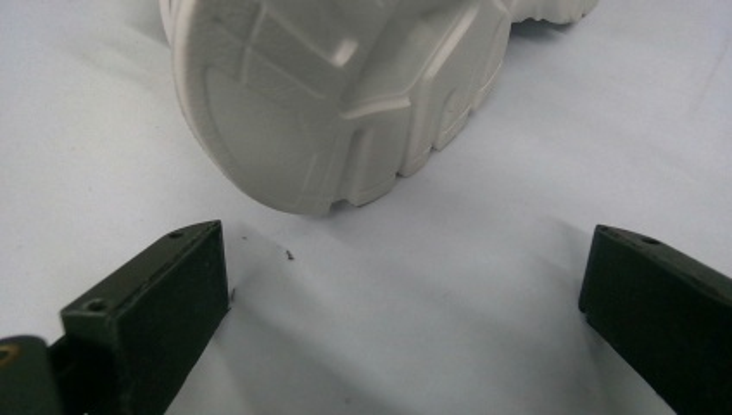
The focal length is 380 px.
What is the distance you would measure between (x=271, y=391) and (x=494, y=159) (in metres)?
0.088

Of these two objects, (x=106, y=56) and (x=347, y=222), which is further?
(x=106, y=56)

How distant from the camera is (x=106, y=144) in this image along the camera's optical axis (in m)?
0.117

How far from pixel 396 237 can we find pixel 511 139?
51mm

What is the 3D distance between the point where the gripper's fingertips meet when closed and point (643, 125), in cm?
8.8

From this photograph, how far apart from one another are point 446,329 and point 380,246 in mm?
27

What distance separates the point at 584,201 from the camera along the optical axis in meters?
0.108

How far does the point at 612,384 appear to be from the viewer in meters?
0.083

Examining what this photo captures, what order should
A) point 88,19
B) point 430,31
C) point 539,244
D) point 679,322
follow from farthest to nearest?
point 88,19 → point 539,244 → point 430,31 → point 679,322

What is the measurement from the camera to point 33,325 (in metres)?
0.092

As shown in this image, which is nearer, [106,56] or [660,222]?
[660,222]

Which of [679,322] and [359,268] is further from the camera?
[359,268]

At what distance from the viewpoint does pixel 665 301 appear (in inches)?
2.45

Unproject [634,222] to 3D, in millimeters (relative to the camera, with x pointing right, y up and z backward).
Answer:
(76, -4, -105)

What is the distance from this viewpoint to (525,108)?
12.4 cm

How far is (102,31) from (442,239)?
0.146 metres

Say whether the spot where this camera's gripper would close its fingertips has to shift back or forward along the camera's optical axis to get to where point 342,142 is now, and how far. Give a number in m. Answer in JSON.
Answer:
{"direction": "back", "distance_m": 0.030}

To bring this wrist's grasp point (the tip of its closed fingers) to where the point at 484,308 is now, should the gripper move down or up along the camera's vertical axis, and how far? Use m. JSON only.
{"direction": "down", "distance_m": 0.019}

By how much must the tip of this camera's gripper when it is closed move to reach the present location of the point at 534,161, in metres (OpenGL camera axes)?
(0.043, 0.020, -0.002)

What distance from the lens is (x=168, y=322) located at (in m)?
0.060

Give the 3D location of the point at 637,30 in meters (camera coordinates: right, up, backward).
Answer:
(0.104, 0.068, -0.142)

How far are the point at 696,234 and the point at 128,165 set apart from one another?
0.543 feet

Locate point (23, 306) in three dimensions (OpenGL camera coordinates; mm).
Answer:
(-86, -25, -94)

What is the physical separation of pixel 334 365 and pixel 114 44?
0.138 m

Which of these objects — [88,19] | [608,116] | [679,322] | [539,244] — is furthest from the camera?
[88,19]

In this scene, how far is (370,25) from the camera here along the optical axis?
0.067 m

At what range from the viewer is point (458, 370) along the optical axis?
87 millimetres
